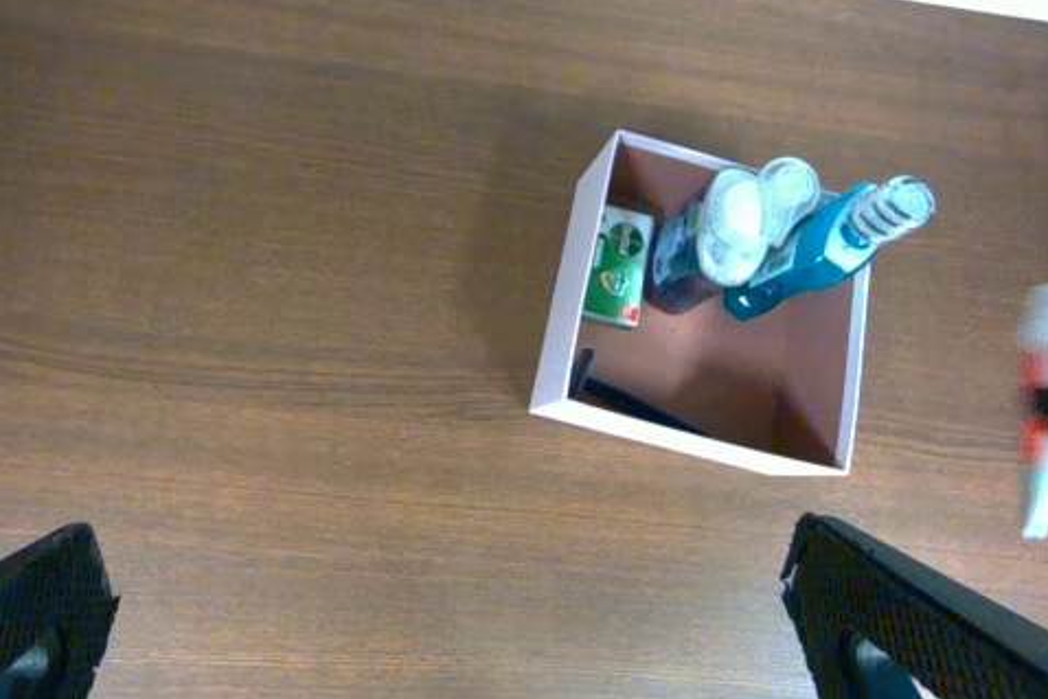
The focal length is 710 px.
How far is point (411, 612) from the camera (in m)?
0.483
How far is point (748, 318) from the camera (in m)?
0.559
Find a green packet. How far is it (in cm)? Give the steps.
Position in the image: (623, 231)
Edges: (609, 324), (632, 210)
Span in the image = √((632 - 609)² + (324 - 210)²) = 116 px
Physical span ≈ 9.1 cm
Distance from the camera = focal length × physical span / span in the image = 710 × 9.1 / 116 = 55.7 cm
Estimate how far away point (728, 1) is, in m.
0.633
